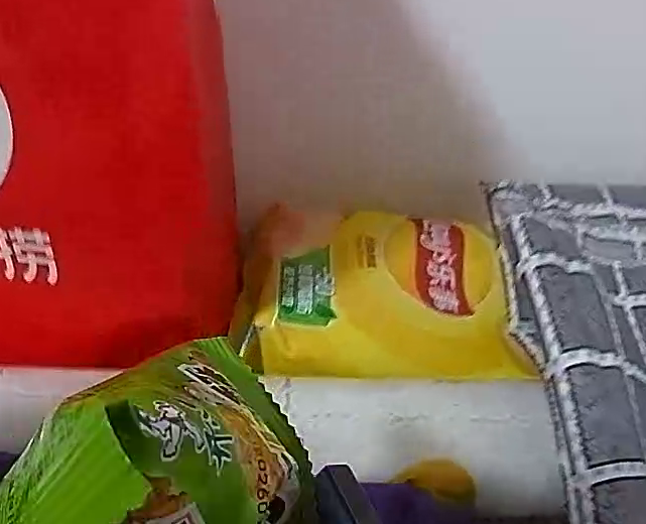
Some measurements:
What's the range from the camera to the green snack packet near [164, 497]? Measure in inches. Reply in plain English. Looking through the camera, the green snack packet near [164, 497] is about 3.2 inches away.
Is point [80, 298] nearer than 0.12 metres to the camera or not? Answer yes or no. no
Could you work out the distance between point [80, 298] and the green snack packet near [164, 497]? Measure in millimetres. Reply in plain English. Taking depth into account, point [80, 298] and the green snack packet near [164, 497] are 186 millimetres apart.
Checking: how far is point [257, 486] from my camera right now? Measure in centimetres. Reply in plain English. The z-distance from the camera to point [257, 486] is 9.6 centimetres.
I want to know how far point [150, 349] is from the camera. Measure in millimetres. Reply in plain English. The range from the camera to point [150, 349] is 265 millimetres.
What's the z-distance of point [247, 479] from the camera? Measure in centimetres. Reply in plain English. Point [247, 479] is at a depth of 9.4 centimetres.
